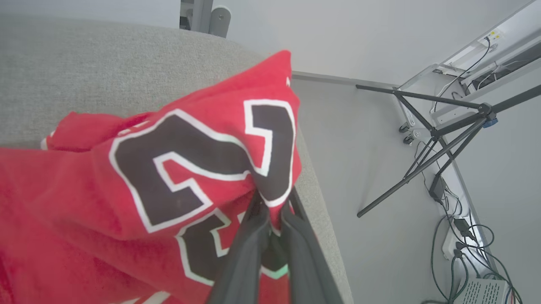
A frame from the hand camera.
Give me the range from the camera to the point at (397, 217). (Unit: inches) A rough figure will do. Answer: The point at (397, 217) sits about 41 in away.
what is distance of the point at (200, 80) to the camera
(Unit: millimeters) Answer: Its depth is about 266 mm.
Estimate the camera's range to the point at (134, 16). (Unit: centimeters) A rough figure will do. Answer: Maybe 37 cm.
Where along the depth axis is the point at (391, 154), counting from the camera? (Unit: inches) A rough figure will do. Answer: 45 in or so.
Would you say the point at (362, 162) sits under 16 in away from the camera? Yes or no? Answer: no
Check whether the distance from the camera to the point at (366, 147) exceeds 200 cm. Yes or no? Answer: no
